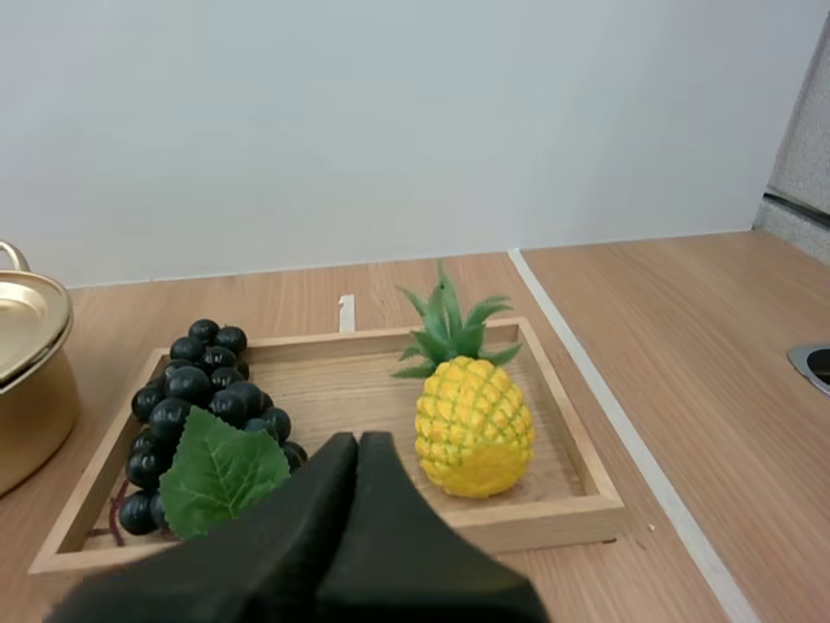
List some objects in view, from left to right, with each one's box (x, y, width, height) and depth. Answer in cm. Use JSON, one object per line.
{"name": "gold metal pot", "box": [0, 241, 80, 254], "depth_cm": 27.3}
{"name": "wooden tray", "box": [30, 318, 592, 280], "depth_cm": 33.1}
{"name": "yellow toy pineapple", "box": [396, 263, 138, 235], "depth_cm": 22.2}

